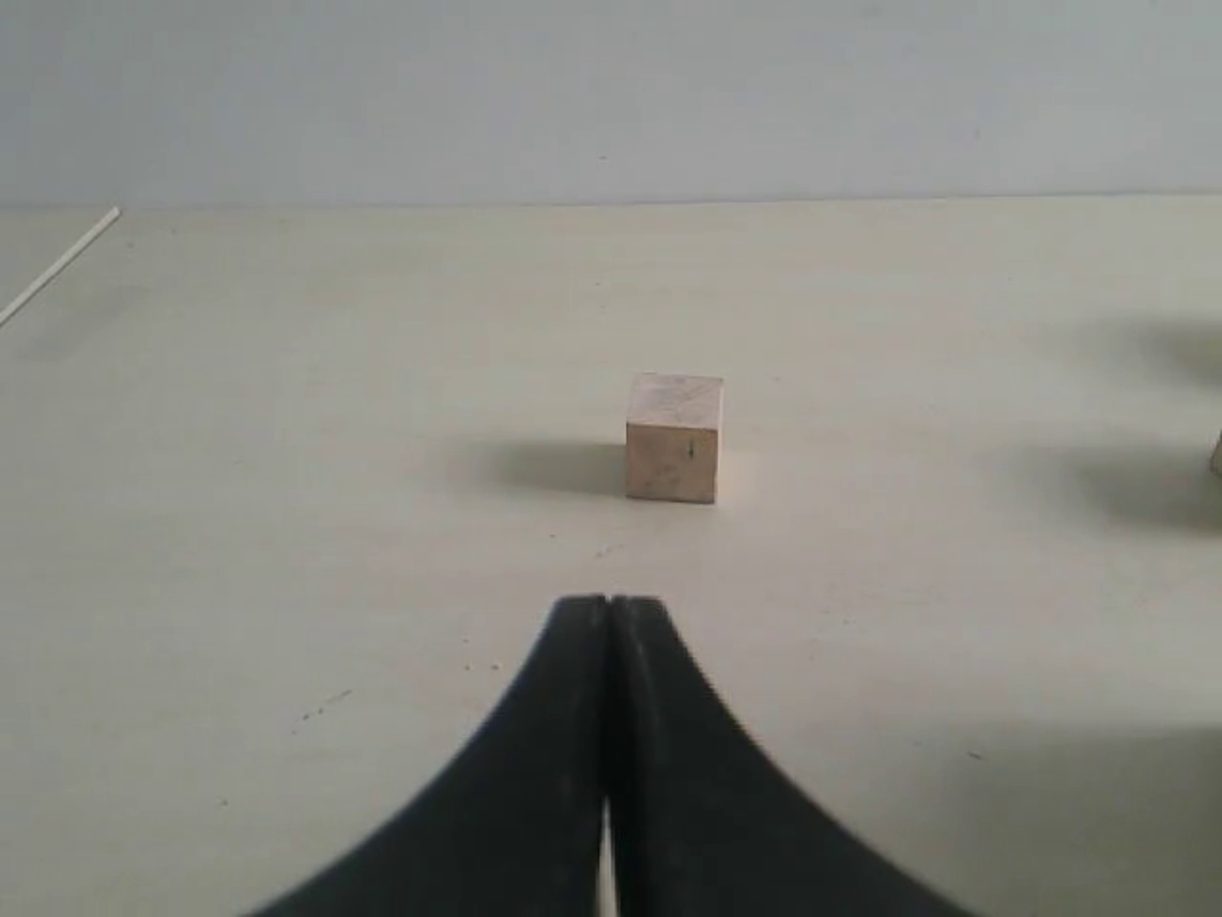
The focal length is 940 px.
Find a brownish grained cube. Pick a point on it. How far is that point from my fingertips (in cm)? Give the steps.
Where the fingertips would meet: pixel (620, 667), depth: about 12.0 cm
Brownish grained cube: pixel (676, 409), depth: about 38.3 cm
Ahead = object depth - fingertip depth = 38.3 - 12.0 = 26.3 cm
Right of the fingertips: about 2.7 cm
Down from the fingertips: about -3.5 cm
Distance = sqrt(ahead^2 + right^2 + down^2) = sqrt(26.3^2 + 2.7^2 + (-3.5)^2) = 26.7 cm
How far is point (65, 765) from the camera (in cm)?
30.3
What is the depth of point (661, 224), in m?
0.620
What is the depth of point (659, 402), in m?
0.387
